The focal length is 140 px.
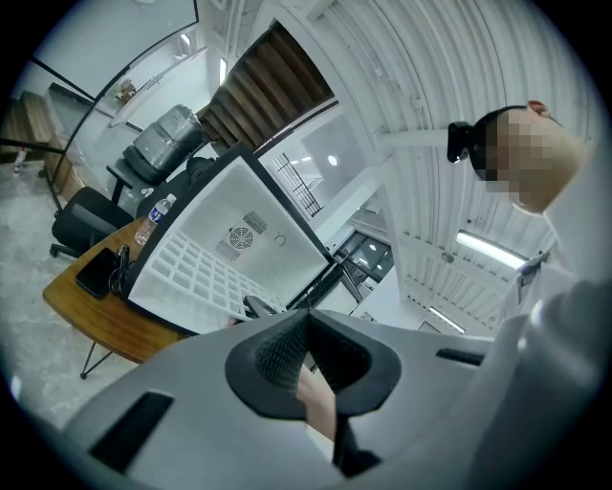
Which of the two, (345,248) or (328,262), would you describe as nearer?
(328,262)

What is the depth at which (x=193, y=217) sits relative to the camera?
377mm

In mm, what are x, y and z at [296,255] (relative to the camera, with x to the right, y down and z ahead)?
(-36, 45, 537)

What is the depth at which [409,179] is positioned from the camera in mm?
1679

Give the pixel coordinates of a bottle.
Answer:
(158,212)

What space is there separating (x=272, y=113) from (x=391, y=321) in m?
6.732

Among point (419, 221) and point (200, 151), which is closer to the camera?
point (200, 151)

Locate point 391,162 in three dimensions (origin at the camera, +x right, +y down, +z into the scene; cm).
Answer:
(116.3, -110.7, 165.4)

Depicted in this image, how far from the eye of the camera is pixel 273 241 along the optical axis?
55.8 centimetres

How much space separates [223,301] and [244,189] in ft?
1.140

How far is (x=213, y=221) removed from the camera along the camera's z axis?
41.7cm

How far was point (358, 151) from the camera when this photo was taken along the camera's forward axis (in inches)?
88.72

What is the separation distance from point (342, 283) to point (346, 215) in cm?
124.8

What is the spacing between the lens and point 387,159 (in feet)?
5.274

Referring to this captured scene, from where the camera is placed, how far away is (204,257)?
0.914ft

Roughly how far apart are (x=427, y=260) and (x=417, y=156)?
2253 millimetres

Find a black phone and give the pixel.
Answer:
(97, 272)

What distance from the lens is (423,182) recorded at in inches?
60.27

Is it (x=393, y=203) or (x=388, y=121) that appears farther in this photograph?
(x=393, y=203)

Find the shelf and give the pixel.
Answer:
(201,272)
